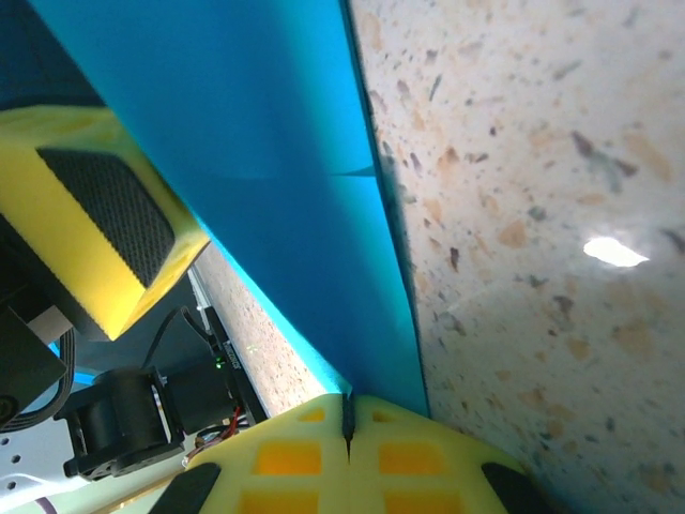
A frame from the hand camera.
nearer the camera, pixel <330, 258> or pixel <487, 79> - Pixel <487, 79>
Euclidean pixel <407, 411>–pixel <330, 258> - 3.4cm
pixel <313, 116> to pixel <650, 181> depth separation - 4.2cm
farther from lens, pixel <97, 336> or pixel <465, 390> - Pixel <97, 336>
